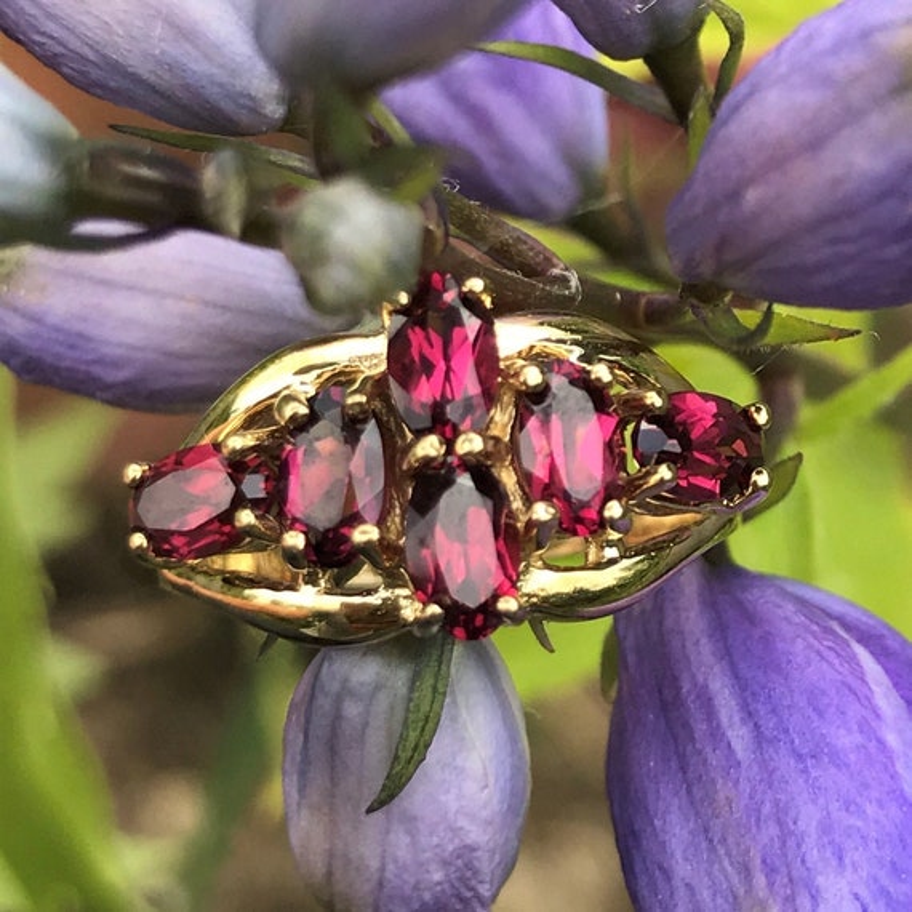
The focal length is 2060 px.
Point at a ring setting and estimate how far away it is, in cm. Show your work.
Position in the image: (447, 474)
Opposite edges: (135, 512), (759, 440)
Span in the image = sqrt((759 - 135)^2 + (512 - 440)^2) = 628 px
Physical span: about 1.9 cm
Depth = focal length * physical span / span in the image = 2060 * 1.9 / 628 = 6.2 cm
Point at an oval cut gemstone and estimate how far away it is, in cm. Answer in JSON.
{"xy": [332, 479], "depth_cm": 6.1}
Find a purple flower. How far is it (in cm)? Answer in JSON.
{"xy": [437, 800], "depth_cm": 7.4}
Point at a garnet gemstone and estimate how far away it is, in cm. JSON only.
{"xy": [568, 447], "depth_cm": 6.2}
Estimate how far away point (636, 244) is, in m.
0.090
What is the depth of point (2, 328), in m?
0.073
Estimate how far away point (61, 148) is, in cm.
6.4
